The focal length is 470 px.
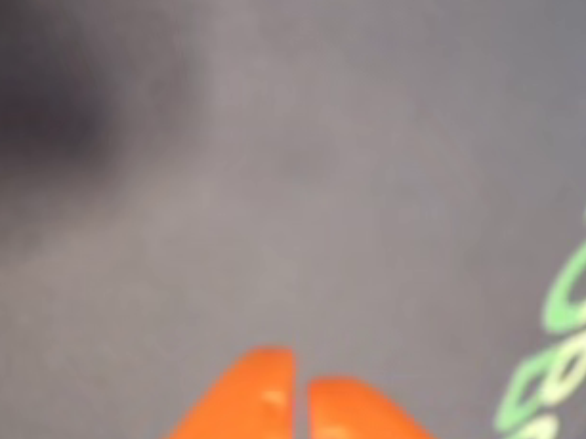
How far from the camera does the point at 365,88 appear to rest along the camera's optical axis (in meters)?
0.156

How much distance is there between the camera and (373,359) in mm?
243

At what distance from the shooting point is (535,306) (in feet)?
0.991

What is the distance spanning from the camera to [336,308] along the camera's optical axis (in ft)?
0.681

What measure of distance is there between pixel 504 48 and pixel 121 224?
0.506 feet

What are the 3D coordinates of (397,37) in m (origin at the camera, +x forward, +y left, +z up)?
(0.152, -0.035, 0.061)

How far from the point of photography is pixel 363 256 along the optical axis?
20.0cm

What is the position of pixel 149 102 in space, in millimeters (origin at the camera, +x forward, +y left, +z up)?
(123, 39, 32)

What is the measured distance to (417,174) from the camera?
190 mm

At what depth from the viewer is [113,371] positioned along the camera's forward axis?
0.165m

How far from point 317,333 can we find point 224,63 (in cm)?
12.7

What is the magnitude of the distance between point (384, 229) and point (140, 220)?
4.01 inches

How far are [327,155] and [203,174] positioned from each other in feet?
0.149

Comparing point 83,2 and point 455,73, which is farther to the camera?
point 455,73

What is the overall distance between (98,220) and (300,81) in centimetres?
7.3

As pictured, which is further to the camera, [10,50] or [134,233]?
[134,233]

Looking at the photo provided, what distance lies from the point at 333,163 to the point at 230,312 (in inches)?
2.63

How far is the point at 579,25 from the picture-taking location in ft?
0.634

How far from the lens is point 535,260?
0.897 ft

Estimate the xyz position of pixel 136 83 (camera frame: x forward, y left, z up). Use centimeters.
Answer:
(11.9, 4.1, 3.6)

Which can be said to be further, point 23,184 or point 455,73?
point 455,73
